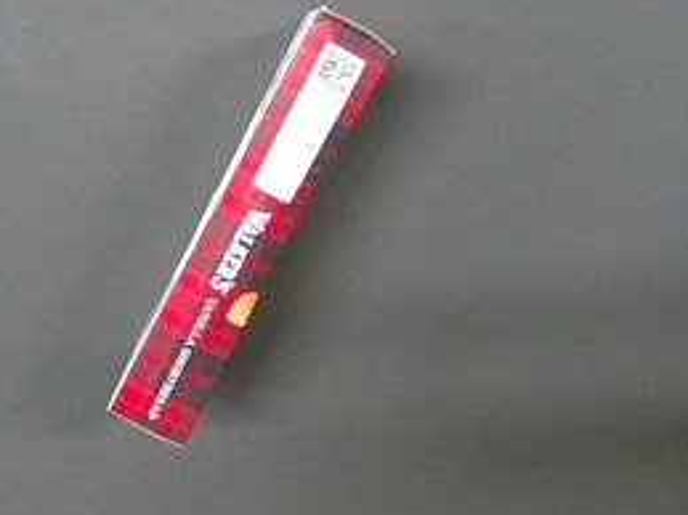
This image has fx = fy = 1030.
Q: From this photo, how wide is the red snack box located at [325, 80] in centimetres?
A: About 4.1 centimeters
Q: distance camera the red snack box located at [325, 80]
In centimetres, please.
A: About 45.6 centimeters
Q: Measure the red snack box located at [325, 80] for me, longest side. In centimetres, please.
A: About 21.3 centimeters
